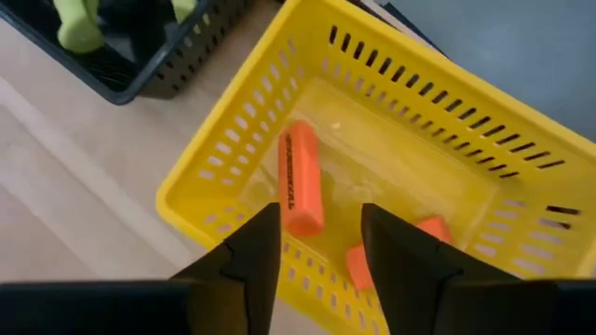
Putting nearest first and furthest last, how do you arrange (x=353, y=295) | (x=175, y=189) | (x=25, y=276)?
(x=175, y=189) → (x=353, y=295) → (x=25, y=276)

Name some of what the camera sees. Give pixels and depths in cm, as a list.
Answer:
- yellow slatted plastic bin (447,121): 14.6 cm

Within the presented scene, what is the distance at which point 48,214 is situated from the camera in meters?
0.175

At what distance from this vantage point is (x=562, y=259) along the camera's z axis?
0.388 feet

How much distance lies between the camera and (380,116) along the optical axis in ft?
0.567

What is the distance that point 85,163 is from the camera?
0.582 ft

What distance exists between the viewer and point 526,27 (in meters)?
0.176

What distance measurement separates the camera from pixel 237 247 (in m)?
0.070

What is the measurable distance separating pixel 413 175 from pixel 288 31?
0.335ft

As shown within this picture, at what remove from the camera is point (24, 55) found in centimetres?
18.6

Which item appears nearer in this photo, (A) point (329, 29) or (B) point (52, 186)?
(A) point (329, 29)

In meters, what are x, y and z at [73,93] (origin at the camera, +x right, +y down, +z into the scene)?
(-0.136, -0.044, 0.182)

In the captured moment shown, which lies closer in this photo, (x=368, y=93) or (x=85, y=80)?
(x=85, y=80)

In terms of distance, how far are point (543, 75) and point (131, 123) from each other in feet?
0.796

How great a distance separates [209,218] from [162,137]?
7.6cm

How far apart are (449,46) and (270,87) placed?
111 millimetres

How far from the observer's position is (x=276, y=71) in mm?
138

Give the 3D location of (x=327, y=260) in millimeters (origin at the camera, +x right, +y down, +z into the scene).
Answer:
(17, 52, 166)
